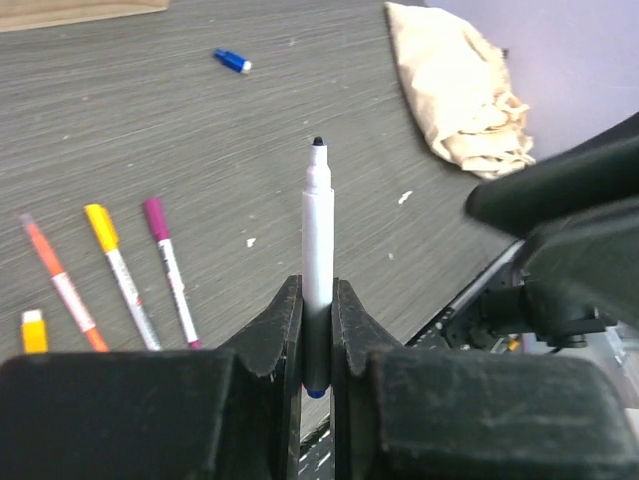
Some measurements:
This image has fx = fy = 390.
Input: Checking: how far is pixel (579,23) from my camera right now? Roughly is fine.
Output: The depth is 0.59 metres.
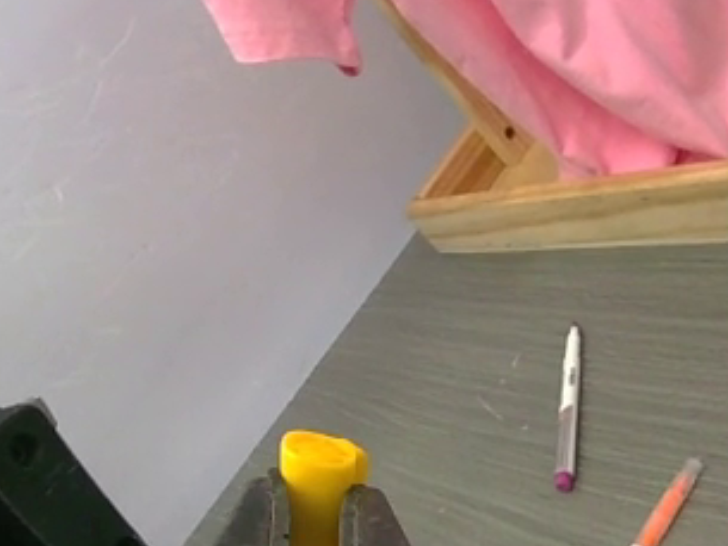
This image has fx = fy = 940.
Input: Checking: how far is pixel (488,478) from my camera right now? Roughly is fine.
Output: The depth is 0.57 metres.
